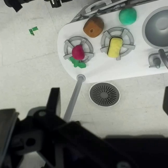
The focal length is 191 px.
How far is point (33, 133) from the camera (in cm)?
10.5
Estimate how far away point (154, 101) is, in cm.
150.8
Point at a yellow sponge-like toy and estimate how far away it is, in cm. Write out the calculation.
Pixel: (114, 47)
Opposite edges: (112, 57), (117, 37)
Span in the image = √((117 − 112)² + (57 − 37)²) = 21 px
Actual span ≈ 8.3 cm
Distance = focal length × actual span ÷ span in the image = 191 × 8.3 ÷ 21 = 75.5 cm
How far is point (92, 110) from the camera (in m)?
1.701
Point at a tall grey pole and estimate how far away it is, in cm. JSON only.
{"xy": [74, 97], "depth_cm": 83.6}
